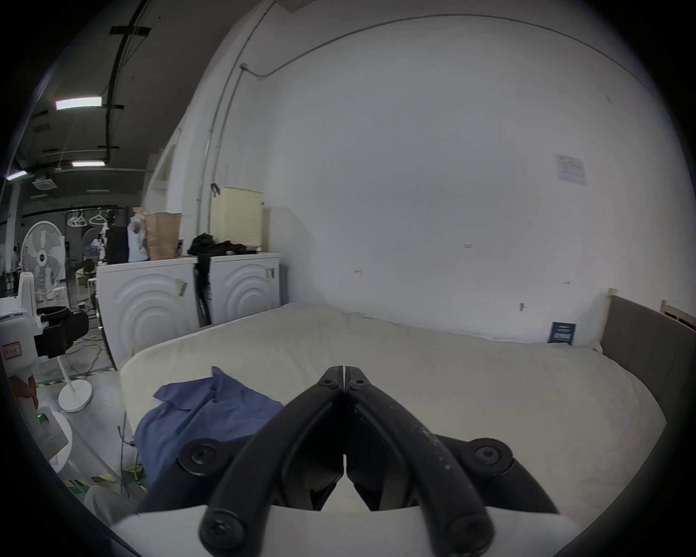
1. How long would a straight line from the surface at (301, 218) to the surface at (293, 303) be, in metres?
0.64
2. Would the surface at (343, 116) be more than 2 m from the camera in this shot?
No
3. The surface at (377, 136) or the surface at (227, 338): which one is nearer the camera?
surface at (227, 338)
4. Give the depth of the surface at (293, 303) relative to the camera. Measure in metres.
1.34
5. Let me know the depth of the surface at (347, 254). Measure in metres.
1.33
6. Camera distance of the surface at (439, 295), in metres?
1.06
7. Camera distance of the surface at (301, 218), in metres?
1.49
